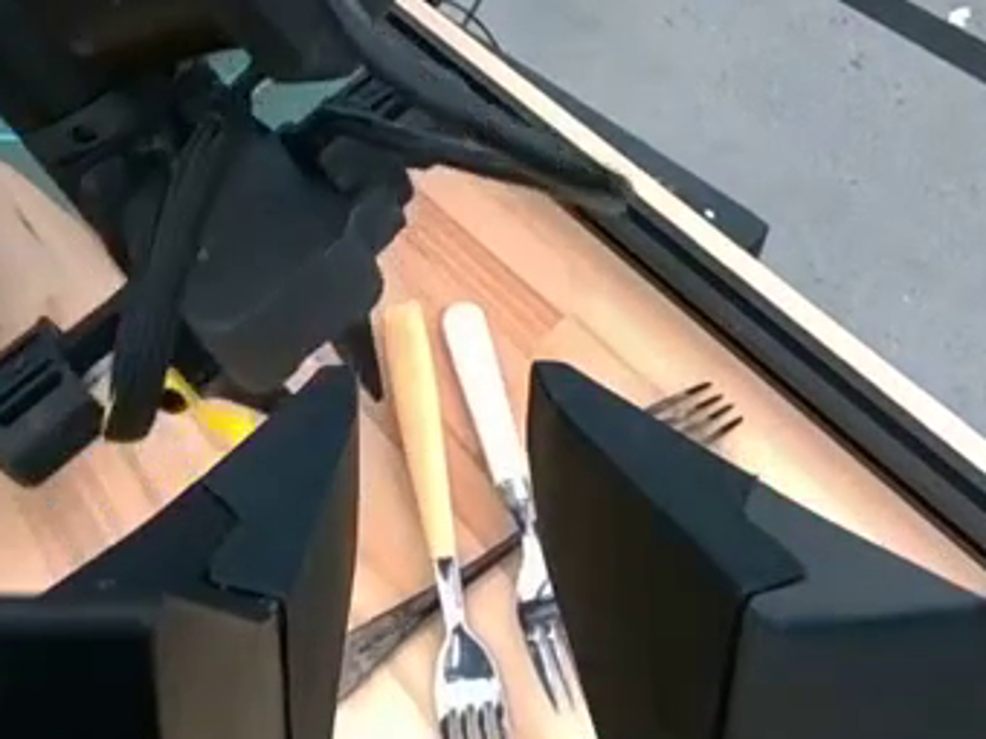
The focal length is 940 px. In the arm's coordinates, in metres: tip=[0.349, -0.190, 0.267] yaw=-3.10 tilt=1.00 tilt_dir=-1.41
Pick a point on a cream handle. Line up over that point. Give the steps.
Cream handle: pixel (407, 328)
Going straight down, the gripper lands at: (530, 737)
Gap right in the picture: about -0.037 m
Gap up in the picture: about 0.158 m
Picture right, in the arm's axes = (cos(yaw), sin(yaw)) = (cos(-3.10), sin(-3.10)) = (-0.999, -0.042)
Picture up, in the arm's axes = (-sin(yaw), cos(yaw)) = (0.042, -0.999)
Move = gap right * picture right + gap up * picture up = -0.037 * (-0.999, -0.042) + 0.158 * (0.042, -0.999) = (0.044, -0.156) m
Target = tip + move = (0.349, -0.190) + (0.044, -0.156) = (0.393, -0.346) m
Distance to move = sqrt(0.044^2 + (-0.156)^2) = 0.162 m
Lined up to begin with (within 0.02 m)? 0.162 >= 0.02, so no
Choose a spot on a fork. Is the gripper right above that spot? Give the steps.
Fork: pixel (471, 708)
Going straight down, the gripper lands at: (530, 737)
Gap right in the picture: about -0.021 m
Gap up in the picture: about 0.009 m
Picture right, in the arm's axes = (cos(yaw), sin(yaw)) = (cos(-3.10), sin(-3.10)) = (-0.999, -0.042)
Picture up, in the arm's axes = (-sin(yaw), cos(yaw)) = (0.042, -0.999)
Move = gap right * picture right + gap up * picture up = -0.021 * (-0.999, -0.042) + 0.009 * (0.042, -0.999) = (0.021, -0.008) m
Target = tip + move = (0.349, -0.190) + (0.021, -0.008) = (0.370, -0.198) m
Distance to move = sqrt(0.021^2 + (-0.008)^2) = 0.022 m
Lined up (within 0.02 m)? 0.022 >= 0.02, so no
